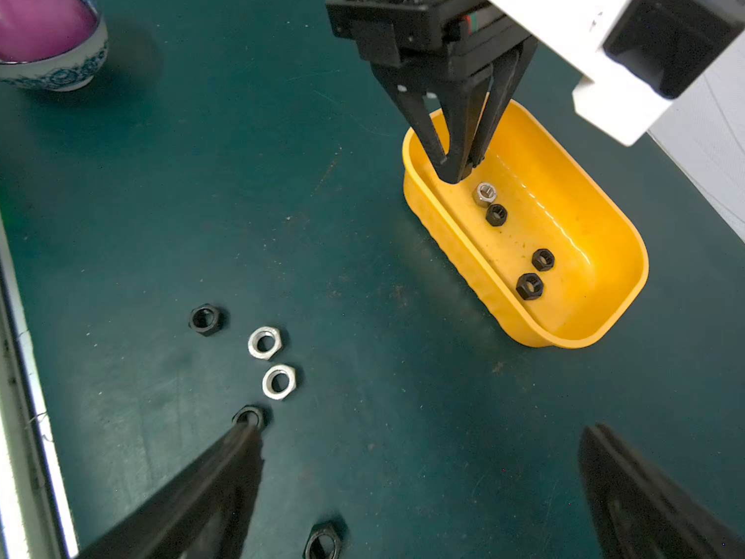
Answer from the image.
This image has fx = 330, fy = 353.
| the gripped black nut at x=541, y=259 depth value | 37.7 centimeters |
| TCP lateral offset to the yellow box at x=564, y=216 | 17.7 centimeters to the right |
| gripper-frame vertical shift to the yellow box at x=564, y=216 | 4.9 centimeters down |
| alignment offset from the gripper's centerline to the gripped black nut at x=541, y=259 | 14.2 centimeters to the right; 8.3 centimeters down |
